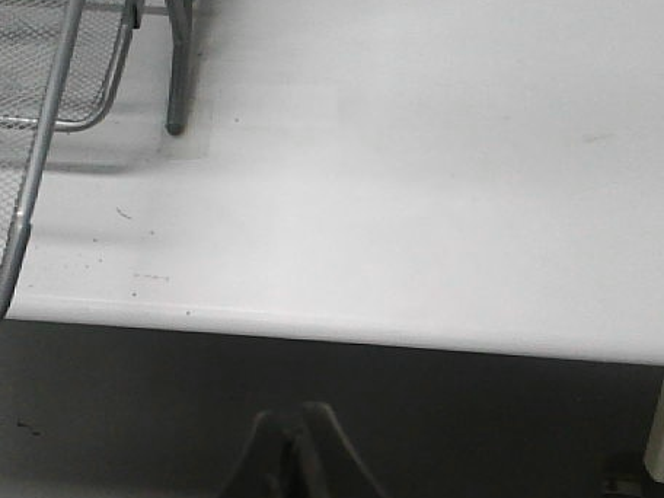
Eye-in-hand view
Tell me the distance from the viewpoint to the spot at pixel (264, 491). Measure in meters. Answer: about 0.084 meters
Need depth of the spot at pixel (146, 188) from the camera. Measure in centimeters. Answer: about 41.1 centimeters
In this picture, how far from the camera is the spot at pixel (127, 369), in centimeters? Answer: about 112.7 centimeters
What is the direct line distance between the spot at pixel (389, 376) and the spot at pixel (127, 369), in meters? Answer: about 0.418 meters
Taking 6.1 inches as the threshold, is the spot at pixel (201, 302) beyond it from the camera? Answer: yep
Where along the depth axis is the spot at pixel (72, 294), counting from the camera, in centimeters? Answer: about 38.7 centimeters
